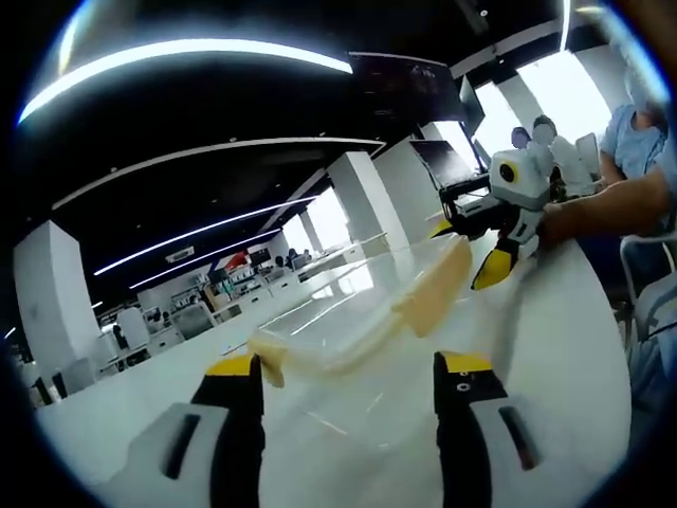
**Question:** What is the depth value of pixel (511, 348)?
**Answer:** approx. 11.9cm

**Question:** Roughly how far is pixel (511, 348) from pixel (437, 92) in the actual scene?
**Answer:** approx. 112.2cm

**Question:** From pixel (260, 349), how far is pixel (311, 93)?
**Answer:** approx. 333.8cm

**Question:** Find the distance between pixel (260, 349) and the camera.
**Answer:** approx. 12.2cm

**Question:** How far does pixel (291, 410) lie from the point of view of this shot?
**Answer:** approx. 16.3cm

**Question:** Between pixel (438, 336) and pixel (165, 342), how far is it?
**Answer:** approx. 246.9cm

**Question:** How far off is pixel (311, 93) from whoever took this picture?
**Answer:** approx. 251.3cm

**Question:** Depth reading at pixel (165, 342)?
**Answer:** approx. 157.2cm

